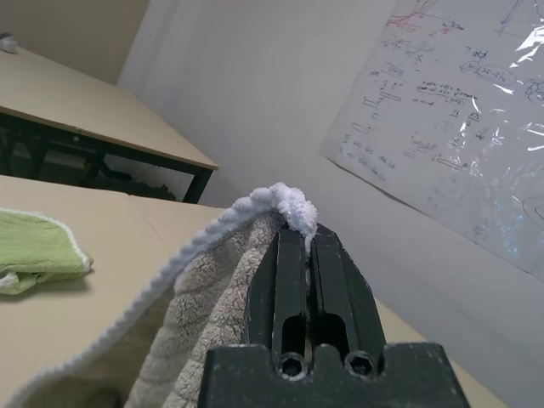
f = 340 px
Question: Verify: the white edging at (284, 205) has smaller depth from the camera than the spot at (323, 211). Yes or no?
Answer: yes

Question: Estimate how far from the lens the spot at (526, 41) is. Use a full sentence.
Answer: In this image, the depth of the spot at (526, 41) is roughly 118 cm.

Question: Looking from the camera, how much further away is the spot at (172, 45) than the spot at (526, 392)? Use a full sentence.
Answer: Along the viewing axis, the spot at (172, 45) lies beyond the spot at (526, 392) by 144 cm.

